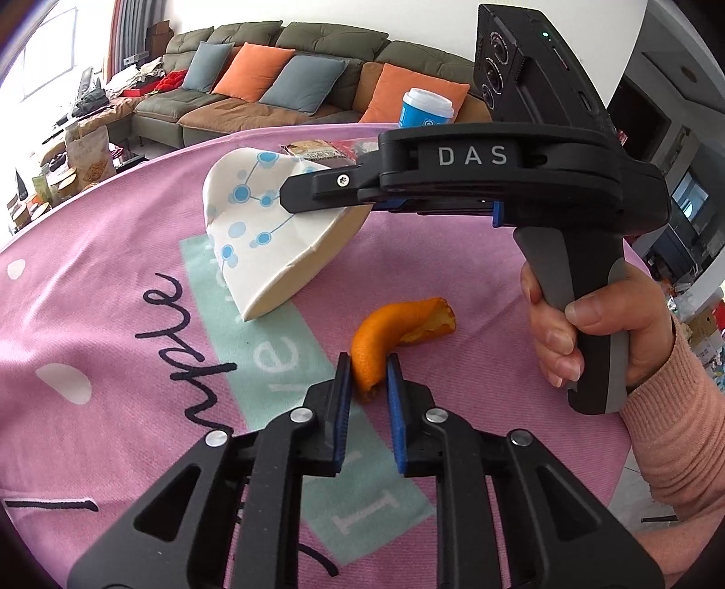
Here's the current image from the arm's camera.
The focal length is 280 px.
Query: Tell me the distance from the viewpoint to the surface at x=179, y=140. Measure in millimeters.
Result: 1136
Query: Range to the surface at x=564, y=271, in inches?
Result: 4
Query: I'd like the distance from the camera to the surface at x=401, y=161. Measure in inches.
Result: 3
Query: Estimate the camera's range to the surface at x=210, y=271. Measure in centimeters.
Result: 14
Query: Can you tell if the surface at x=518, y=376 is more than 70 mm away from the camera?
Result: Yes
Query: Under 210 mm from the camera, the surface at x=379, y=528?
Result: Yes
